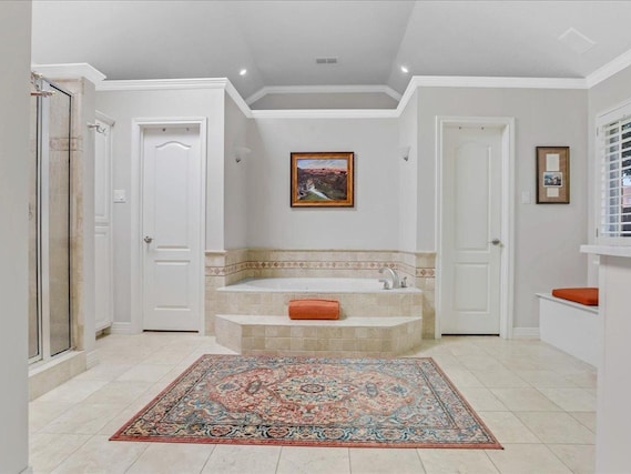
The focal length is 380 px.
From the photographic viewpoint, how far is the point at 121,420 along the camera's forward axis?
2.07 metres

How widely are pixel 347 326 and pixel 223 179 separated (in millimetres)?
1845

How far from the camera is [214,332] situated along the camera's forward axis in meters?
3.71

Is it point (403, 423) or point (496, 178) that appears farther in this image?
point (496, 178)

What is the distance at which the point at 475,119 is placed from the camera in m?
3.61

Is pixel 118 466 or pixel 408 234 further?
pixel 408 234

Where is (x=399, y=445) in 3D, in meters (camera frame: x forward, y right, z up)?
(1.81, 0.40, -0.99)

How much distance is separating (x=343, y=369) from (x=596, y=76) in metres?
3.49

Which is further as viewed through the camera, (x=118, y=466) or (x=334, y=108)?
(x=334, y=108)

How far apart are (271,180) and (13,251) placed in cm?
344

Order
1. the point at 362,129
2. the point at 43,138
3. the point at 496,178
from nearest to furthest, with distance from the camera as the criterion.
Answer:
the point at 43,138 → the point at 496,178 → the point at 362,129

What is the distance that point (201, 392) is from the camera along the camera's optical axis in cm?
242

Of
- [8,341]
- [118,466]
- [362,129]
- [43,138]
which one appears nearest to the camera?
[8,341]

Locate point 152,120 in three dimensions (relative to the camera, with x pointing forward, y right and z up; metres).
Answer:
(3.79, -1.59, 1.14)

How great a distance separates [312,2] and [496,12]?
160 centimetres

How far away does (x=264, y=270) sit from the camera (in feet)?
14.9

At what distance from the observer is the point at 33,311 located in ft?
7.89

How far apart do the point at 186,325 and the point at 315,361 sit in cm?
156

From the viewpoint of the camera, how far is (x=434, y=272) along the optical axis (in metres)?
3.63

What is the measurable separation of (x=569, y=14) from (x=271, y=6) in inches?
98.6

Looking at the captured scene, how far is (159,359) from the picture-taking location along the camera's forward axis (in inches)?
122

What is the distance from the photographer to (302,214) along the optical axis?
4565mm

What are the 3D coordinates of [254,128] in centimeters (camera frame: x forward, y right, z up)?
(457, -72, 129)
